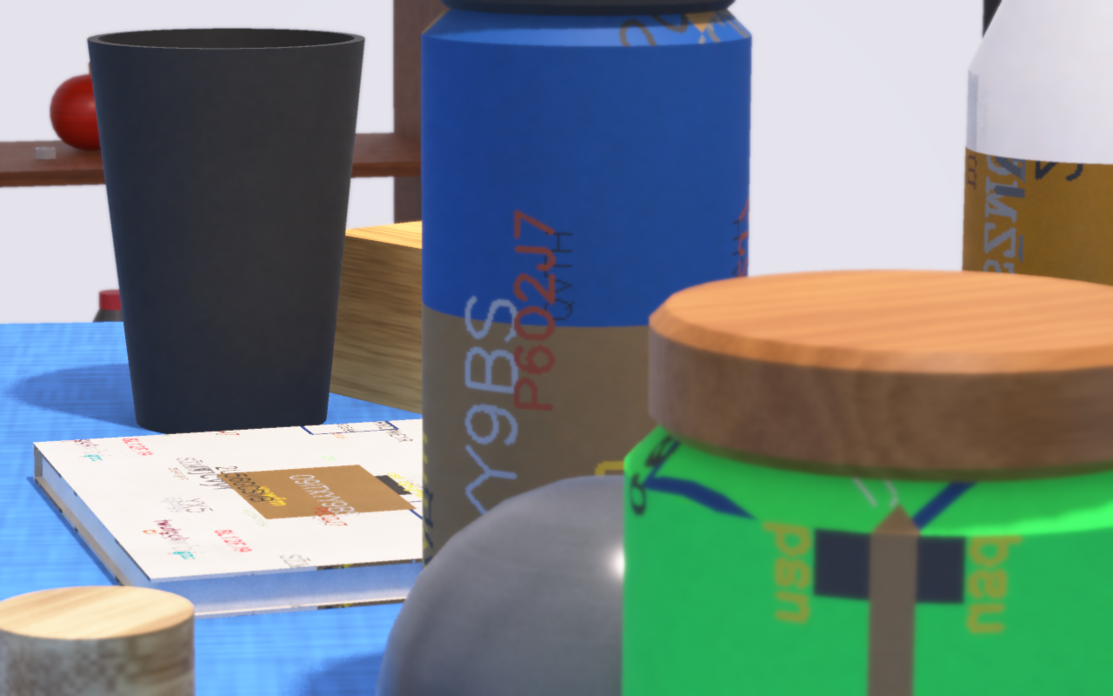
Input: how far between the cup at x=228, y=217 and the spot at x=209, y=76
Give it in centimetres.
Output: 3.9 centimeters.
Input: how far between the spot at x=335, y=260 and the spot at x=299, y=90
Give it in centimetres.
Output: 5.4 centimeters.
Input: how far between the spot at x=342, y=513 and the spot at x=166, y=444
Give it in centimetres.
Output: 9.4 centimeters.
